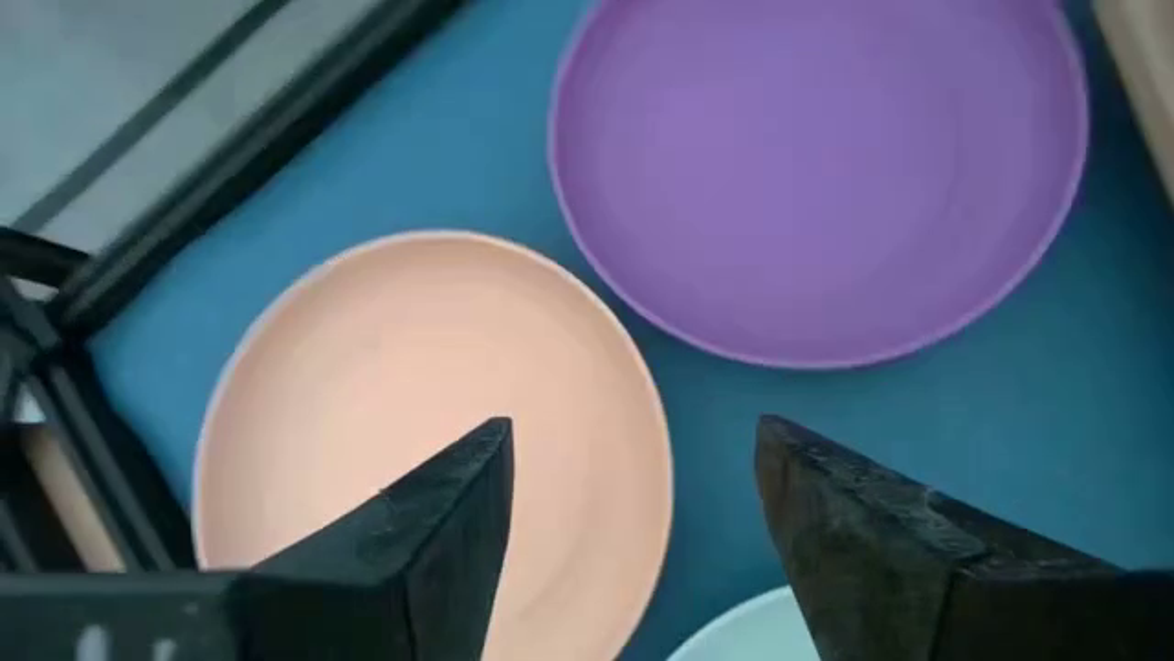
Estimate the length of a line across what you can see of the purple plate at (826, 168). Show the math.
True span ≈ 18.4 cm
Opposite edges: (554, 184), (1077, 184)
Apparent span = 1077 - 554 = 523 px
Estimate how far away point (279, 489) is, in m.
0.257
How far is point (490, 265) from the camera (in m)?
0.253
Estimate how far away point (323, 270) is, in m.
0.255
